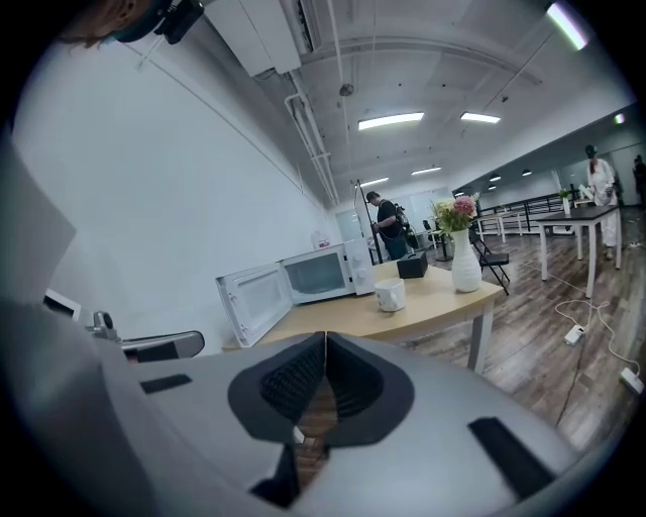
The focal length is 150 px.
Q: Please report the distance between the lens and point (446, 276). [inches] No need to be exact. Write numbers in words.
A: Twenty-three inches.
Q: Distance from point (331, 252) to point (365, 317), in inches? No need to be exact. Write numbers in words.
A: Thirteen inches.
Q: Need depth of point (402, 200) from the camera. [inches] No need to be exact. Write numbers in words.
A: One hundred eighty-five inches.
